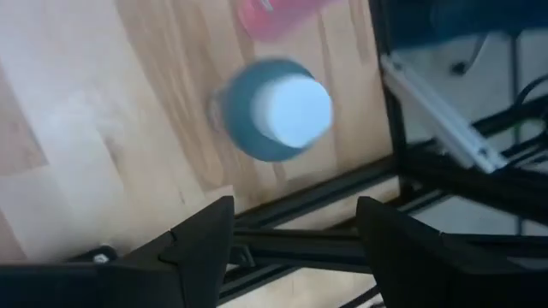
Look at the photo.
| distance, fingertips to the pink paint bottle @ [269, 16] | 203 mm. |
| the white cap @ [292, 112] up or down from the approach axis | Up. |
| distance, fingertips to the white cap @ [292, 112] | 36 mm. |
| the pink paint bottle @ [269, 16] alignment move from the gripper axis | 17 mm to the left / 89 mm up. |
